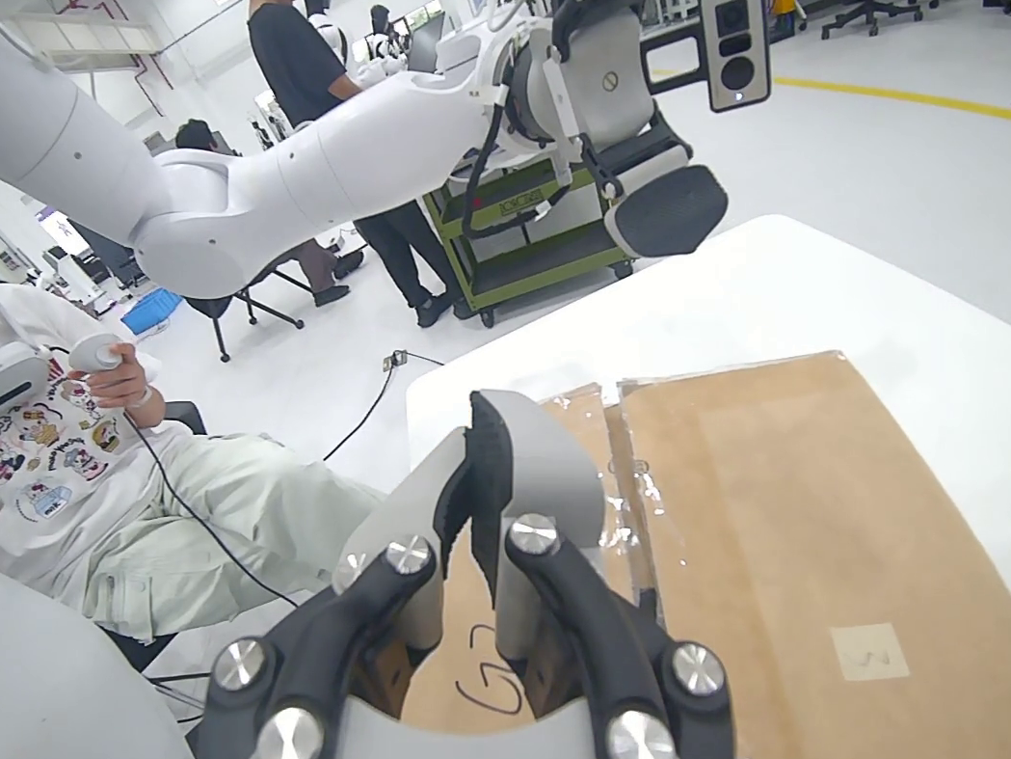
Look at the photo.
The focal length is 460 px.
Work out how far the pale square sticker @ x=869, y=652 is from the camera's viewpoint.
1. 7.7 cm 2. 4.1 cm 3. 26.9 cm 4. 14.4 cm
4
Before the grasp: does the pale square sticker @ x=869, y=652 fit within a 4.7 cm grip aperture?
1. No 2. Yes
2
